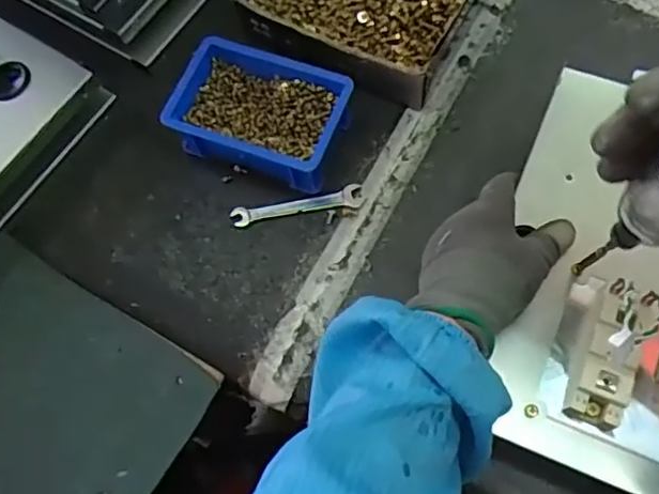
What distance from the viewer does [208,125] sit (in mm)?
578

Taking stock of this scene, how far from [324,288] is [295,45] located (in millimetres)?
244

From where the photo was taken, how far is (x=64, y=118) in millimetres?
611

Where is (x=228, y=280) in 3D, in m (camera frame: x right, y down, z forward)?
(-0.088, 0.029, 0.547)

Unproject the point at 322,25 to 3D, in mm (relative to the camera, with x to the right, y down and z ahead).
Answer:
(-7, -218, 609)

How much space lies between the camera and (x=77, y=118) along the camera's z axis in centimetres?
61.5

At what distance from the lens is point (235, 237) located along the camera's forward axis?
56.6 cm

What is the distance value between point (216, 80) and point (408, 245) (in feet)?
0.788

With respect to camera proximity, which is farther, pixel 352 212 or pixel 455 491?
pixel 352 212

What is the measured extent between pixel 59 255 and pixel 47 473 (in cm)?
19.3

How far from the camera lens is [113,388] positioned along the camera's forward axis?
0.525 m

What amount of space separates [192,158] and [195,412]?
23.7 cm

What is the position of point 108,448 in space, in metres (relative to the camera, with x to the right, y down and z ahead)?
(-0.176, 0.161, 0.502)

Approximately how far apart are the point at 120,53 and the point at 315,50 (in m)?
0.201

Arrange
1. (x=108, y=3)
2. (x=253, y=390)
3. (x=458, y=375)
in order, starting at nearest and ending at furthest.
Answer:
(x=458, y=375) < (x=253, y=390) < (x=108, y=3)

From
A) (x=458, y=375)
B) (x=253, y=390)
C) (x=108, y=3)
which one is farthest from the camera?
(x=108, y=3)

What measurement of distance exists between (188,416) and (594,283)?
334 millimetres

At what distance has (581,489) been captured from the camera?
45.0 centimetres

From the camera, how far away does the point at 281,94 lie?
1.882 feet

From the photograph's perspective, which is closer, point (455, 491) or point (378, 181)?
point (455, 491)

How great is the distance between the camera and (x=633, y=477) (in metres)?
0.415

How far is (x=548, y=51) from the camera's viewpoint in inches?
23.98

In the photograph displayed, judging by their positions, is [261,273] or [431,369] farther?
[261,273]
